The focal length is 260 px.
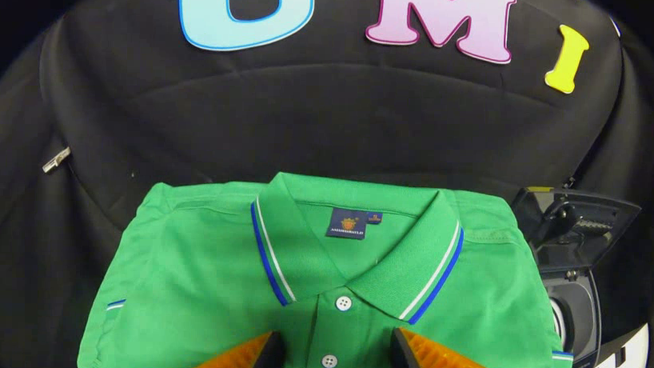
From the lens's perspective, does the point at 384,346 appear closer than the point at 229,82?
Yes

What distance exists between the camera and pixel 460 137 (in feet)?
2.11

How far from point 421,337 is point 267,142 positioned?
2.076ft

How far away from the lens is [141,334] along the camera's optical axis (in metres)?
0.11

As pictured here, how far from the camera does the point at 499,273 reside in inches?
5.67

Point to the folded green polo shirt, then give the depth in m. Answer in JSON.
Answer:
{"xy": [204, 284], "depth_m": 0.155}

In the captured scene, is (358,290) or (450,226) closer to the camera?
(358,290)

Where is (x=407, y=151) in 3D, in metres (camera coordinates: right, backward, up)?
(0.213, -0.682, 0.106)

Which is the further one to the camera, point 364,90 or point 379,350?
point 364,90

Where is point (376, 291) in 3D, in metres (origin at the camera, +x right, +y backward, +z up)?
(0.030, -0.140, -0.072)

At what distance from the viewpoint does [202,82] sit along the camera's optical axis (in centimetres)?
53.0

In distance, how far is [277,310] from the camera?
13.8 centimetres

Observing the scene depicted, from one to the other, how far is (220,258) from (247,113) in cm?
52.0

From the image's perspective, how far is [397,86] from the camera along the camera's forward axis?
0.57 metres

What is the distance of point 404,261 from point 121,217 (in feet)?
3.18

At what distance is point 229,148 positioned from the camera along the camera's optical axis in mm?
671

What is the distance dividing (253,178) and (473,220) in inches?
25.33

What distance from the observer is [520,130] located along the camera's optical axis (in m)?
0.61
